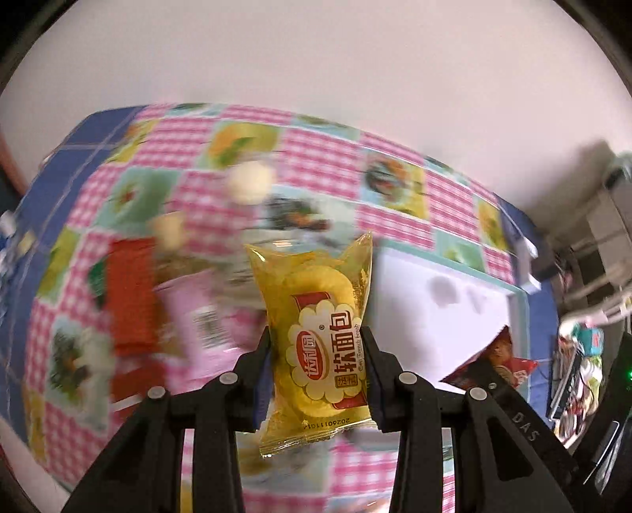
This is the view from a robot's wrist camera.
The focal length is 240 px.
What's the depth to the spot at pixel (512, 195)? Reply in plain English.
I'd say 43.0 cm.
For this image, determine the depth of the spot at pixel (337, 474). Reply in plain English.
I'd estimate 18.8 cm.
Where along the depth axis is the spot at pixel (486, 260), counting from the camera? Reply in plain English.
That's 34.7 cm.
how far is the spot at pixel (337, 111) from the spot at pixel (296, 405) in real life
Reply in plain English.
42.9 cm or so.
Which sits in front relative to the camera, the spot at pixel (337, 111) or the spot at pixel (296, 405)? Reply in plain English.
Closer: the spot at pixel (296, 405)
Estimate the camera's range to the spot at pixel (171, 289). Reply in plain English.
20.3 cm, roughly.
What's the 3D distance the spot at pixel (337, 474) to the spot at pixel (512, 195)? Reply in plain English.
That's roughly 65.7 cm.
